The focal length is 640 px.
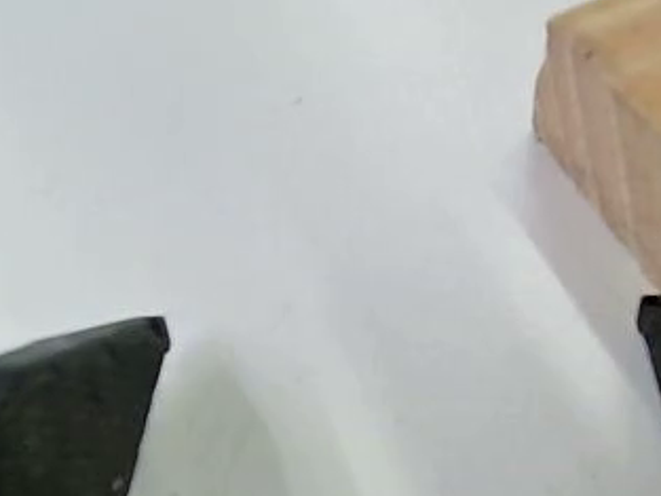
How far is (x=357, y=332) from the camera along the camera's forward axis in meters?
0.11

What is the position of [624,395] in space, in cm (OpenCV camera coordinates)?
(4.6, 2.3, 9.7)

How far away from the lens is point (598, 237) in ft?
0.37

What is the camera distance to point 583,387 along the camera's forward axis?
99 millimetres

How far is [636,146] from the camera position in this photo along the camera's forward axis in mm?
98

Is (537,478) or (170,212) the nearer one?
(537,478)

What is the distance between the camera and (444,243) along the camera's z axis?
118 millimetres

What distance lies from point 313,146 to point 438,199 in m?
0.03

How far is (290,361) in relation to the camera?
10.9 centimetres

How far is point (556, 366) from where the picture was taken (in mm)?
102

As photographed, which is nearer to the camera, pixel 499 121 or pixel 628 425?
pixel 628 425

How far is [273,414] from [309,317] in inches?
0.74

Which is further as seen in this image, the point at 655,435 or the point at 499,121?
the point at 499,121

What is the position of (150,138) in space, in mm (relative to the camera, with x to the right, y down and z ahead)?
(-39, -24, 143)

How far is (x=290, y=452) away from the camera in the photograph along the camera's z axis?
0.10 m

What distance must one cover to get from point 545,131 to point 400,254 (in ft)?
0.13

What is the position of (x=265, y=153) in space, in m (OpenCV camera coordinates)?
(-0.014, -0.020, 0.137)

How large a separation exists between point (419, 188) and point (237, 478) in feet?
0.21

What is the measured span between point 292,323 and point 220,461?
0.03m

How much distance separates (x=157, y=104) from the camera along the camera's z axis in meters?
0.15
